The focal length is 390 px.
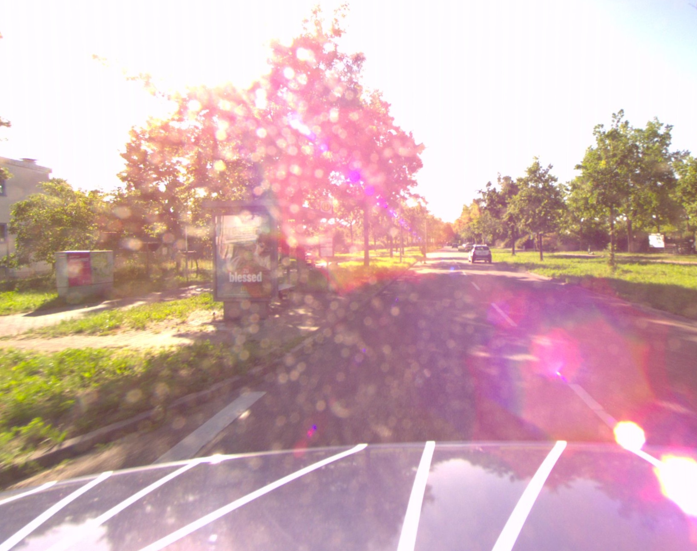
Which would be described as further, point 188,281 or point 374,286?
point 188,281

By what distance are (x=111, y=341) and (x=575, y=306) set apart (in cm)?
1017

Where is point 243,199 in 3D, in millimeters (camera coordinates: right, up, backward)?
(-3530, 2799, -14989)

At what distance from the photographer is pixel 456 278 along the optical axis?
17764 millimetres

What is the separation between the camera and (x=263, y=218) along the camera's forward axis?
840 cm

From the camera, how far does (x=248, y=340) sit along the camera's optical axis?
7.64 meters

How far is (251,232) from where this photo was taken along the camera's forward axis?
850 cm

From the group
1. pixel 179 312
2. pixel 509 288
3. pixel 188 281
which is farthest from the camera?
pixel 188 281

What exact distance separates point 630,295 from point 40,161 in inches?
1319

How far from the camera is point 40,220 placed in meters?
21.1

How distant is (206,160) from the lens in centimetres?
1231

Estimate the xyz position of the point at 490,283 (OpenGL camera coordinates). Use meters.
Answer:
(6.00, -0.36, -15.30)

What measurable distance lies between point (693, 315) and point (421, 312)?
19.9 ft

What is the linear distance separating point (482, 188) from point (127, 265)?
31901 millimetres

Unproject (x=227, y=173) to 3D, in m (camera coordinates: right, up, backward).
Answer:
(-4.01, 3.63, -14.67)

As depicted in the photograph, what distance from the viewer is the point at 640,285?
11214 millimetres

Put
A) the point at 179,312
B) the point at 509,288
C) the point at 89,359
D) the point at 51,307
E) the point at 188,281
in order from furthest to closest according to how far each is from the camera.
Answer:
the point at 188,281
the point at 509,288
the point at 51,307
the point at 179,312
the point at 89,359

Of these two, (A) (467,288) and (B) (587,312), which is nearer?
(B) (587,312)

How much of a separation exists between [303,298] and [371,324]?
4.42m

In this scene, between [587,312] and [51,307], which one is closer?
[587,312]

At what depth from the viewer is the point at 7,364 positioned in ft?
21.8

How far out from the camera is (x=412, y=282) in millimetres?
17642

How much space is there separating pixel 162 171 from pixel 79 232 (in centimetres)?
998
